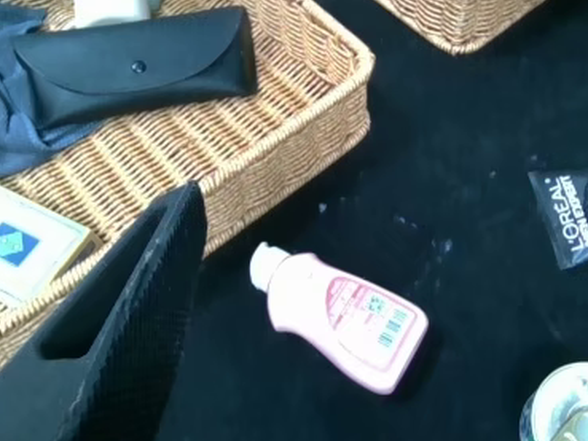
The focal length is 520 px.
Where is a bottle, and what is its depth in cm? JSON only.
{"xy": [357, 322], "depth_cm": 29.2}
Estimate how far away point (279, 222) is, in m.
0.360
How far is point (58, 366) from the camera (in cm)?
7.3
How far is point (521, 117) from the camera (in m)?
0.403
